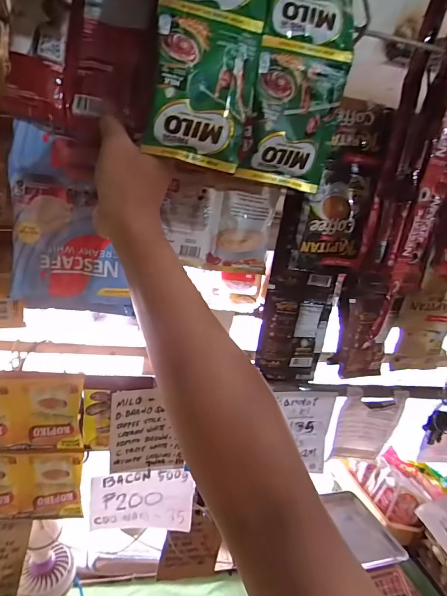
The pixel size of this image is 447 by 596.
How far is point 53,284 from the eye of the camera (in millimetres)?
367

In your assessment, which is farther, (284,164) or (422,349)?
(422,349)

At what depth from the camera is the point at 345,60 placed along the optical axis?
31.6 cm

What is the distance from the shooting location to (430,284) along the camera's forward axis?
0.507m

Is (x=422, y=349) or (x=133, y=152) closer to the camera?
(x=133, y=152)

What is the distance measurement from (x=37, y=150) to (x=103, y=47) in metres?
0.110

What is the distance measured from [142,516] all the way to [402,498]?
1067 millimetres

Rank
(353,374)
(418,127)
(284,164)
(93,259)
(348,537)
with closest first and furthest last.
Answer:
(284,164) → (93,259) → (418,127) → (353,374) → (348,537)

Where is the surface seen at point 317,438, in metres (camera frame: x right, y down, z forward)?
(0.142, 0.218, 0.561)

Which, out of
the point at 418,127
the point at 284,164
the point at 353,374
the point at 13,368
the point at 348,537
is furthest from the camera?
the point at 348,537

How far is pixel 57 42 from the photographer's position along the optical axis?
303 millimetres

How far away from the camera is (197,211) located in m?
0.420

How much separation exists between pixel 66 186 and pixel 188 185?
0.450 feet

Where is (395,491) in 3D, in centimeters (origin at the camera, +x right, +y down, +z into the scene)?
(53.4, 61.4, 116.8)

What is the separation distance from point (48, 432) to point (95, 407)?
0.214ft

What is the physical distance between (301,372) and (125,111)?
394 millimetres

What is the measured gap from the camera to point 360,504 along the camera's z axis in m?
1.145

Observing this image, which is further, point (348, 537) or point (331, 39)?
point (348, 537)

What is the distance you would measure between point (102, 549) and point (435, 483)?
1.165 metres

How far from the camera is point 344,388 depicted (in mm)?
549

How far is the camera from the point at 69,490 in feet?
1.524

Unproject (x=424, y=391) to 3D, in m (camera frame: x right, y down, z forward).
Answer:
(0.301, 0.143, 0.569)

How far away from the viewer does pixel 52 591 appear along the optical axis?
721 mm
